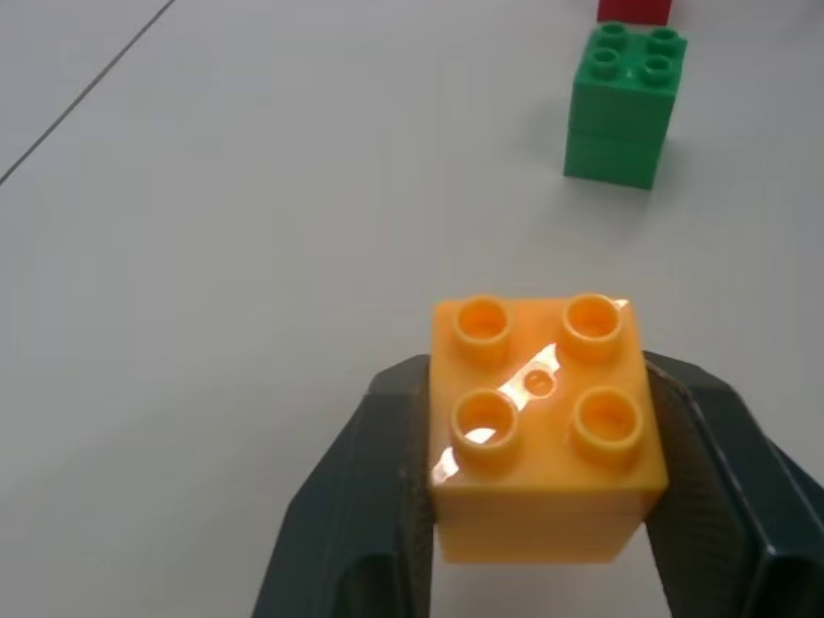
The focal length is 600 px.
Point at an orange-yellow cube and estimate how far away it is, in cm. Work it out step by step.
Pixel: (546, 465)
Opposite edges: (430, 427), (656, 427)
Size in pixels = 656 - 430 = 226 px
Real size ≈ 3.1 cm
Depth = focal length * real size / size in pixels = 600 * 3.1 / 226 = 8.2 cm
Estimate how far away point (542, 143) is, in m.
0.216
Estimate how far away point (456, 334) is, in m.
0.086
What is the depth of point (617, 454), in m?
0.074
